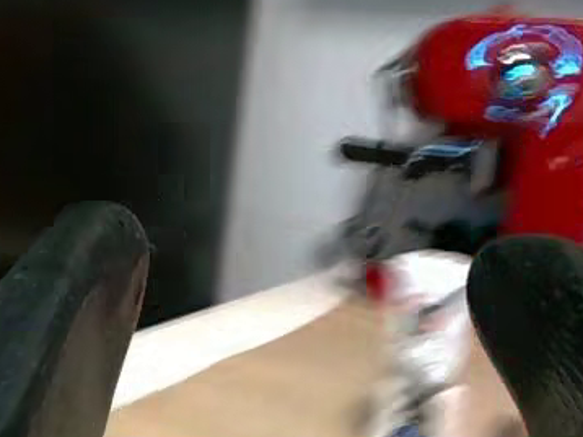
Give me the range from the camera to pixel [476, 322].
10.2 cm
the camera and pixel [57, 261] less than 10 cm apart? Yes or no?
yes
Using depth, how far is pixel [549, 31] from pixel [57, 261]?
56.3 cm
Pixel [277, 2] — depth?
88.0 cm
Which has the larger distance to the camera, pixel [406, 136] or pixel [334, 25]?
pixel [334, 25]
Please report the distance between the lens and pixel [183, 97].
75.9 cm
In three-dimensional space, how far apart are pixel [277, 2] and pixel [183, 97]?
22.1 cm
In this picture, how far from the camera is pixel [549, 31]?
55.5 cm
